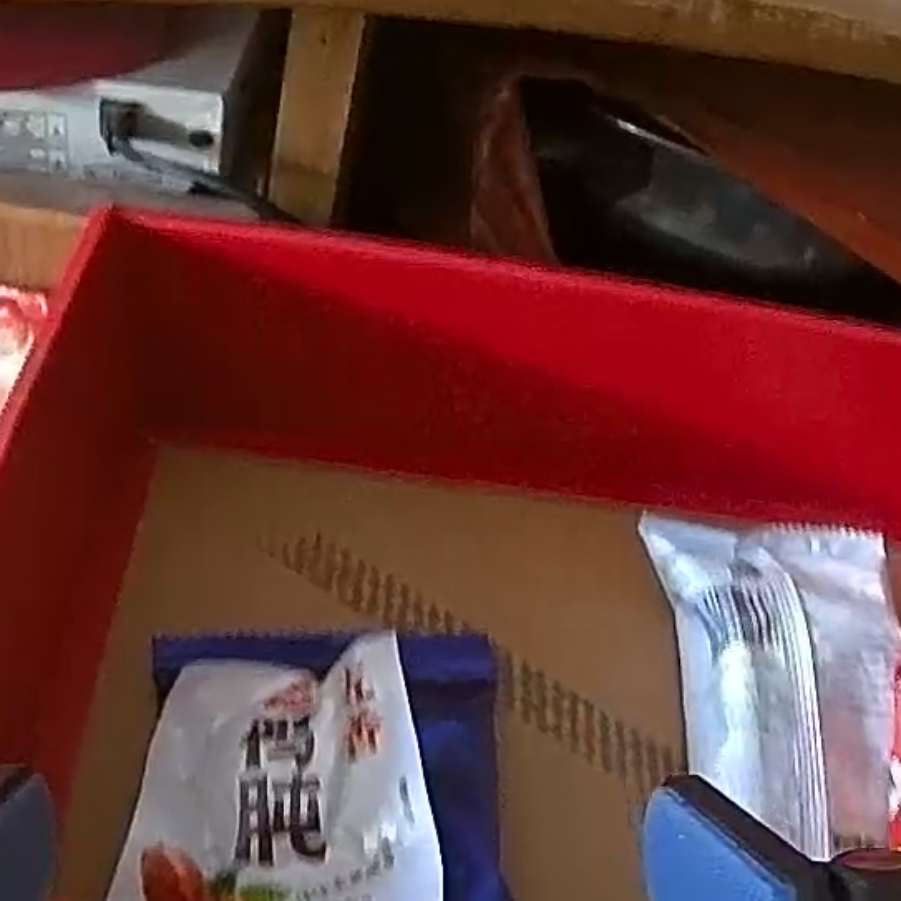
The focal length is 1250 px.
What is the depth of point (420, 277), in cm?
30.1
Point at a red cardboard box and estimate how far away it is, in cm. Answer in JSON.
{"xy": [244, 428], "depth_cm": 33.4}
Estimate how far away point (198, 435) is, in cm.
33.5
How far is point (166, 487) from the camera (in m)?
0.326
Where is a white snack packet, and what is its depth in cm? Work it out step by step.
Location: (281, 817)
Edge pixels: (138, 794), (427, 794)
Size in the image = 427 - 138 = 289 px
Real size: about 5.7 cm
Depth = focal length * real size / size in the image = 1250 * 5.7 / 289 = 24.7 cm
